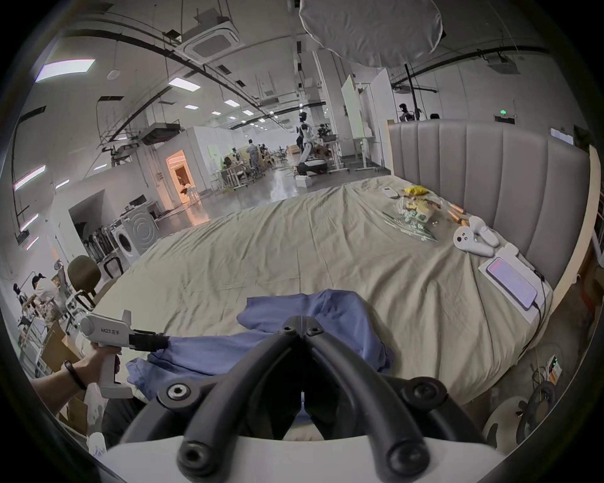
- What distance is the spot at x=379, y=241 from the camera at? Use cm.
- 50.2 centimetres
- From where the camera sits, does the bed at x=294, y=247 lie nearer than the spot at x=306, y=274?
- no
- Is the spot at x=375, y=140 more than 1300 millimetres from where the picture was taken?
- yes
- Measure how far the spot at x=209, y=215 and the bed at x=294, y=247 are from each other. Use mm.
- 3618 millimetres
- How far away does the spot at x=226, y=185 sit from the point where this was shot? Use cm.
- 612.3 centimetres
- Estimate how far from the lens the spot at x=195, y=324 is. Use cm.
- 38.1 centimetres
